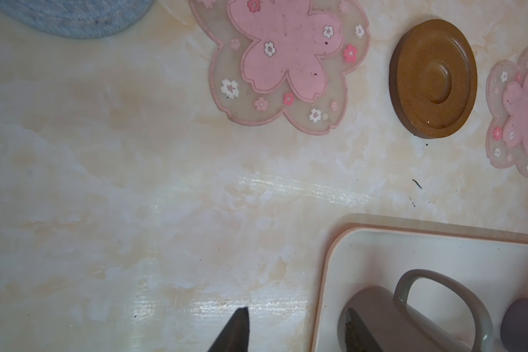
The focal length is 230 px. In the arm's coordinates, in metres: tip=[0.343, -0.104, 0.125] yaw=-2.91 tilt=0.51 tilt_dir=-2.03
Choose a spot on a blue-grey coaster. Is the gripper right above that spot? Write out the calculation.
Blue-grey coaster: at (69, 8)
Spot straight below the gripper: (253, 238)
Gap right in the picture ≈ -0.112 m
Gap up in the picture ≈ 0.152 m
Picture right, in the arm's axes = (cos(yaw), sin(yaw)) = (cos(-2.91), sin(-2.91)) = (-0.973, -0.230)
Picture up, in the arm's axes = (-sin(yaw), cos(yaw)) = (0.230, -0.973)
Move = gap right × picture right + gap up × picture up = -0.112 × (-0.973, -0.230) + 0.152 × (0.230, -0.973) = (0.144, -0.122) m
Target = tip + move = (0.343, -0.104) + (0.144, -0.122) = (0.487, -0.226) m
Distance to move = √(0.144² + (-0.122)²) = 0.189 m
Lined up (within 0.02 m)? 0.189 ≥ 0.02, so no
